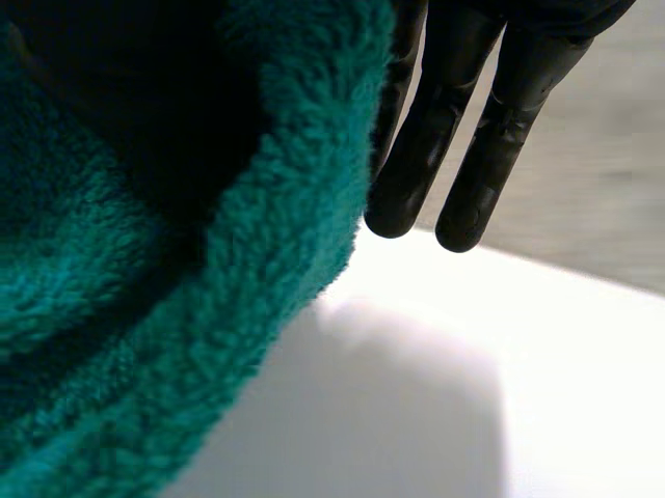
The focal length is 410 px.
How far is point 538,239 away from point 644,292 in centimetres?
11.7

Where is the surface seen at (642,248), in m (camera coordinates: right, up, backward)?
(0.321, -0.003, -0.415)

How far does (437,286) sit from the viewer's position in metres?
0.305

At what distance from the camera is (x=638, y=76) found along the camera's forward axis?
38.1cm

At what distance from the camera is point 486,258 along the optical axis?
1.392 feet

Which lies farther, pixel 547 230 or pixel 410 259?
pixel 547 230

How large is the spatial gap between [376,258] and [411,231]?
0.131 metres

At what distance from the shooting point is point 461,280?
1.099 feet

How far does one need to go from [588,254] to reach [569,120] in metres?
0.142

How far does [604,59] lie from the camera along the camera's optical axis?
15.23 inches

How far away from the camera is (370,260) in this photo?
338mm

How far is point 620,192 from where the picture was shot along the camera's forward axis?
40.9cm

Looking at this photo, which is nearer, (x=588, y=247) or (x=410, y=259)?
(x=410, y=259)

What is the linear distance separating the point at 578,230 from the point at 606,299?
0.281 feet

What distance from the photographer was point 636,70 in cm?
38.0

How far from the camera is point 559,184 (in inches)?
16.80

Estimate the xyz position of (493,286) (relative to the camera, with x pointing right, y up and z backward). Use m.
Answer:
(0.135, -0.034, -0.337)

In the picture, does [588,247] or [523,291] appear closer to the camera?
[523,291]

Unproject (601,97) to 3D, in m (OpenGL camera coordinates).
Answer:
(0.265, 0.145, -0.395)

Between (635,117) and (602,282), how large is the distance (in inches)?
6.60

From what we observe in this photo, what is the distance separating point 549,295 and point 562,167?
15.2 cm
